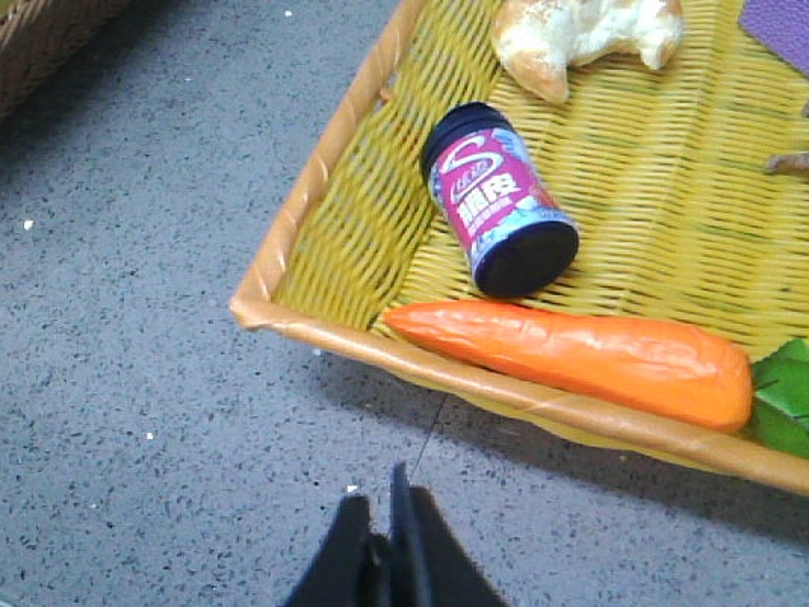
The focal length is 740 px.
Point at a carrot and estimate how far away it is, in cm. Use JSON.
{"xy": [575, 356], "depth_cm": 28.4}
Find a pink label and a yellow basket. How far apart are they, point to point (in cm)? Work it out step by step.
Pink label: pixel (499, 199), depth ~ 30.9 cm
Yellow basket: pixel (334, 168), depth ~ 31.4 cm
Difference in the image plane ~ 7.0 cm
Depth difference = 31.4 - 30.9 = 0.5 cm
Total distance = sqrt(difference in the image plane**2 + depth difference**2) = sqrt(7.0**2 + 0.5**2) = 7.0 cm
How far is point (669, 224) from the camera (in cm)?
36.0
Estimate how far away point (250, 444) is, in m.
0.310
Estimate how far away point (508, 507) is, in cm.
29.1
